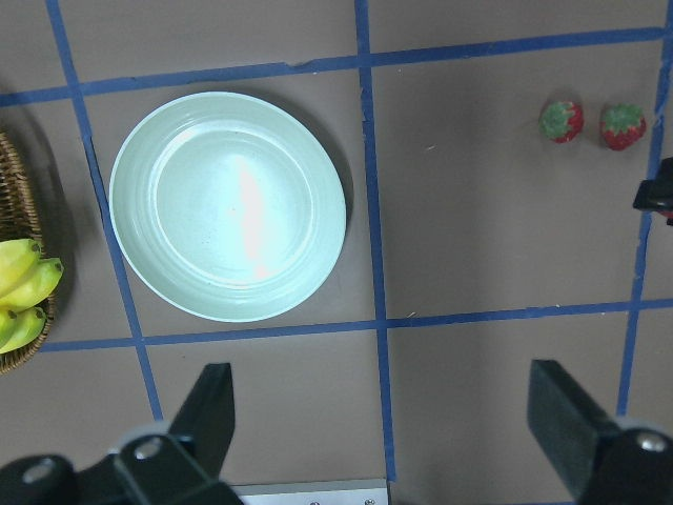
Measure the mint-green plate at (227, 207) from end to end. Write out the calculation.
True size: about 19.6 cm
Opposite edges: (110, 207), (344, 207)
Apparent size = 344 - 110 = 234 px
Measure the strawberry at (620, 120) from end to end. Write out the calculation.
True size: about 3.2 cm
Opposite edges: (613, 106), (632, 143)
Apparent size = sqrt((632 - 613)^2 + (143 - 106)^2) = 42 px
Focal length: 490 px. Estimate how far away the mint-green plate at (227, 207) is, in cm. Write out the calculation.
Depth = focal length * true size / apparent size = 490 * 19.6 / 234 = 41.0 cm
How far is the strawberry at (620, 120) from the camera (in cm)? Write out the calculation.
Depth = focal length * true size / apparent size = 490 * 3.2 / 42 = 37.3 cm
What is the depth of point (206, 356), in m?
0.488
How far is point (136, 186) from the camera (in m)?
0.413
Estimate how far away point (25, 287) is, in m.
0.381
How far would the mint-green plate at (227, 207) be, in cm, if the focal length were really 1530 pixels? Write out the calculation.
Depth = focal length * true size / apparent size = 1530 * 19.6 / 234 = 128.2 cm
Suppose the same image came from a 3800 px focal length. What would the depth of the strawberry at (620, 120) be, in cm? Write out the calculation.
Depth = focal length * true size / apparent size = 3800 * 3.2 / 42 = 289.5 cm
